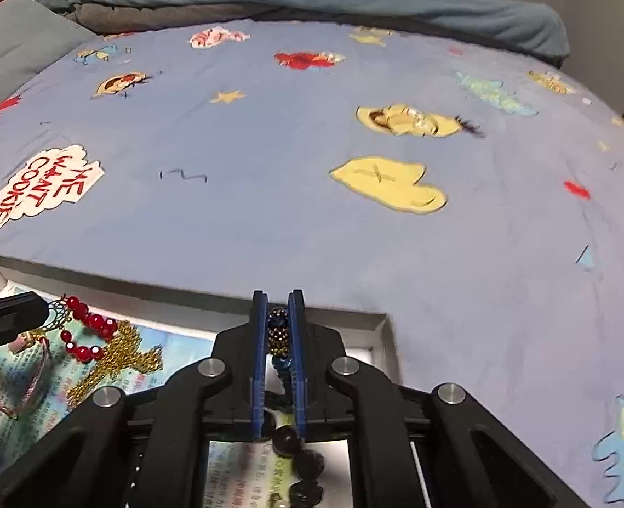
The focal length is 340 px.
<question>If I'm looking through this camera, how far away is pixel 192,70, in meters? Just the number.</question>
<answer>0.495</answer>
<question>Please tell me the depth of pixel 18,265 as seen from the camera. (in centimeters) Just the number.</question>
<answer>17.1</answer>
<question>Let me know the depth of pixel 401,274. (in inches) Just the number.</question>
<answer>8.3</answer>
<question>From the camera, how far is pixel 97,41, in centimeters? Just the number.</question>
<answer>71.0</answer>
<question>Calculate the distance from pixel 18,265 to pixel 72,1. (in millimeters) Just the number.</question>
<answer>1233</answer>
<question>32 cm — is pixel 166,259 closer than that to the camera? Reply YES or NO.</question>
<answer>YES.</answer>
